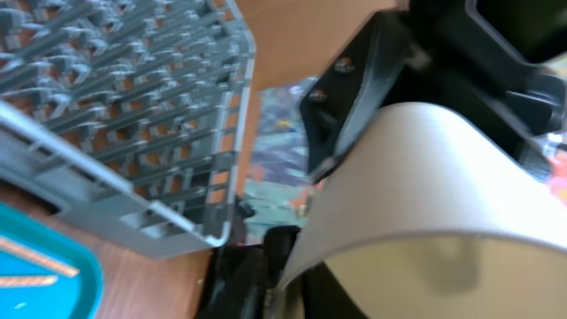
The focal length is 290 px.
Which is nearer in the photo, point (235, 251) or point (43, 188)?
point (43, 188)

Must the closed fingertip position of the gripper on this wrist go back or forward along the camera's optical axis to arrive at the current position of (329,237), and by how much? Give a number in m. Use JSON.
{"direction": "back", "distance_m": 0.026}

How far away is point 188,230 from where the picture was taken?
1.080 ft

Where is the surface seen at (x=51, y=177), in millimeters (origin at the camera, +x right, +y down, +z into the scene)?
(-200, 15, 244)

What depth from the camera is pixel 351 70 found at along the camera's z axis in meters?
0.14

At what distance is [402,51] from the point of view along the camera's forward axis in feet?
0.40

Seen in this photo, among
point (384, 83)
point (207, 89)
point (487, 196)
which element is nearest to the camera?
point (487, 196)

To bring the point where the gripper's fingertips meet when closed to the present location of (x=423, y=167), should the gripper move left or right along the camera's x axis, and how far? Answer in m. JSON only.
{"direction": "right", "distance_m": 0.038}

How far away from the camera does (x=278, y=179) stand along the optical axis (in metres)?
1.27

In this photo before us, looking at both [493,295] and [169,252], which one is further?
[169,252]

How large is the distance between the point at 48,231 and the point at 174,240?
125mm

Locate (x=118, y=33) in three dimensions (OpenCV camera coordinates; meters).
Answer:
(-0.222, -0.169, 0.380)

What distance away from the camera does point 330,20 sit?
708mm

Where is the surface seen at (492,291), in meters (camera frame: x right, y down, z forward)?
(0.074, 0.047, 0.102)

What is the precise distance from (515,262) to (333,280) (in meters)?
0.07

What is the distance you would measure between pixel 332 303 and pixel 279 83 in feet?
2.71

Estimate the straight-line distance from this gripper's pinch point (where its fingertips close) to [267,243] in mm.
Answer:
356

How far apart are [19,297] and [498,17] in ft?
1.27

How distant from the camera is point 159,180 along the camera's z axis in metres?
0.41

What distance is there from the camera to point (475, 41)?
0.410 ft

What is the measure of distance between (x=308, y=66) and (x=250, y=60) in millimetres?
227

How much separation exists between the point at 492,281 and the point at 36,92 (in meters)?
0.39

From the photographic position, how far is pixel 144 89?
1.278 ft

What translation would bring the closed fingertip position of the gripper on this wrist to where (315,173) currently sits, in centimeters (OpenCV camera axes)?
(1.3, -2.9, 1.4)

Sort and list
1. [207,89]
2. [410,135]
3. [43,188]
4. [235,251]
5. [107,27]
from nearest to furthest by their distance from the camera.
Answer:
[410,135], [43,188], [107,27], [235,251], [207,89]

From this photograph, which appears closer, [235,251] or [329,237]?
[329,237]

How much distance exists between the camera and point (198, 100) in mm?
544
